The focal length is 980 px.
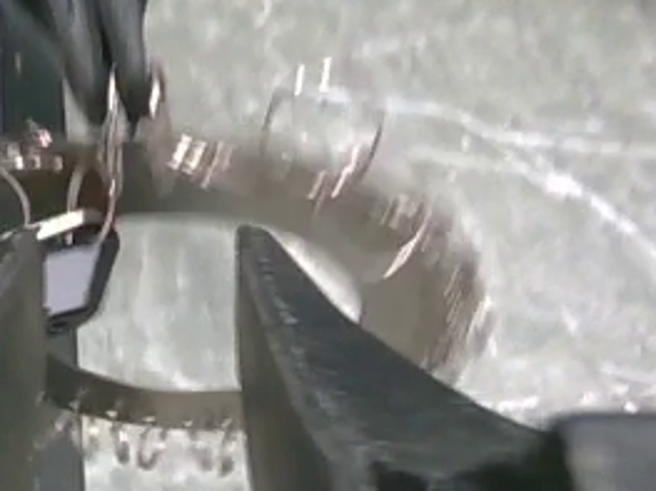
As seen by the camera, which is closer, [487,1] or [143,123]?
[143,123]

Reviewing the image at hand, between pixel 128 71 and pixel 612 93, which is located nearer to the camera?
pixel 128 71

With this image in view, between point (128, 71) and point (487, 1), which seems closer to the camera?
point (128, 71)

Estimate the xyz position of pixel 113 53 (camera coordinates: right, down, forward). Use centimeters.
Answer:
(-3.8, -3.4, 16.8)

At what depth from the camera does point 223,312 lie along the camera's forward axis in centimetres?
49.1

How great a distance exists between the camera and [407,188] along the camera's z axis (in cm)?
53.5

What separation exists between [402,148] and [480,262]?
75mm

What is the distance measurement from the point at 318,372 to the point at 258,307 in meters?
0.026

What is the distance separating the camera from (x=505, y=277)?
1.697 ft

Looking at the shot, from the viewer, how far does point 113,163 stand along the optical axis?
17.6 cm

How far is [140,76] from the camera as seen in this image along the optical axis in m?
0.169

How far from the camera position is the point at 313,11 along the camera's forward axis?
0.583m

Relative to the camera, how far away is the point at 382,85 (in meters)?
0.563

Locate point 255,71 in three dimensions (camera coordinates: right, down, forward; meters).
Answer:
(-0.041, -0.100, 0.558)

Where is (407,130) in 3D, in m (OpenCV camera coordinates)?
(0.043, -0.064, 0.551)

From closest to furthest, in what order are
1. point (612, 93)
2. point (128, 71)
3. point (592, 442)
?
point (592, 442), point (128, 71), point (612, 93)

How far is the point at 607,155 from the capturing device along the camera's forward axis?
0.558 m

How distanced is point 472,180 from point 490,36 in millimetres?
101

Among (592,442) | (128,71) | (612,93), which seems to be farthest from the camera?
(612,93)

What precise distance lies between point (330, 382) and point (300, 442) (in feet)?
0.035

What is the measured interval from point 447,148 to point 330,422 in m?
0.479

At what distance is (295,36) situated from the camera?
0.573 meters

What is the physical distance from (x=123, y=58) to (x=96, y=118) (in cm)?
1.2
